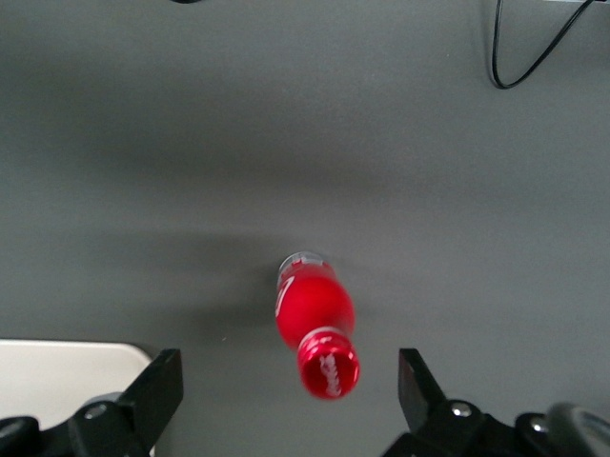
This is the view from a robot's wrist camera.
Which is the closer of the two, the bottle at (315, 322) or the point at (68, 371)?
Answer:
bottle
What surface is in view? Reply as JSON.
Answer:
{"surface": "plain, smooth, grey"}
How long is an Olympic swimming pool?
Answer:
An Olympic swimming pool is 50 metres long.
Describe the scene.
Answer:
A red bottle with white lettering stands on a plain grey surface. Black gripper parts show at the bottom corners, with a pale, rounded-corner object at the lower left. A thin black cable loops in at the top right.
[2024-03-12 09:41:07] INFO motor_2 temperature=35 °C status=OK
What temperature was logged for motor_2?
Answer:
The logged temperature for motor_2 was 35 °C.
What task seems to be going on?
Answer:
The gripper seems to be approaching the red bottle, perhaps to pick it up.
